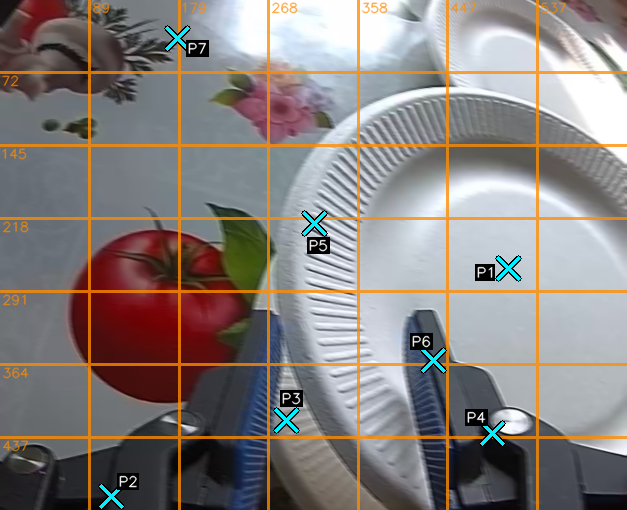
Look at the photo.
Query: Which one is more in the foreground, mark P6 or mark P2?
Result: mark P2
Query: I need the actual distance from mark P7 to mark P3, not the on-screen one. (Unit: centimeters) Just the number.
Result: 19.9
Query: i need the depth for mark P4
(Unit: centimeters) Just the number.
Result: 7.7
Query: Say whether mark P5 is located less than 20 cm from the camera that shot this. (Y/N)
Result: Y.
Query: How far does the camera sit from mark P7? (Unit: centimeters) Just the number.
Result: 24.5
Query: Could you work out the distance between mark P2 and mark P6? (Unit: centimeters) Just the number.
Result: 6.7
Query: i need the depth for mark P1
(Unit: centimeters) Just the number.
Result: 16.3
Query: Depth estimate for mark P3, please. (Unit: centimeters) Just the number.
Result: 14.9
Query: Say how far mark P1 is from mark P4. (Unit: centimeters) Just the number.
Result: 9.7
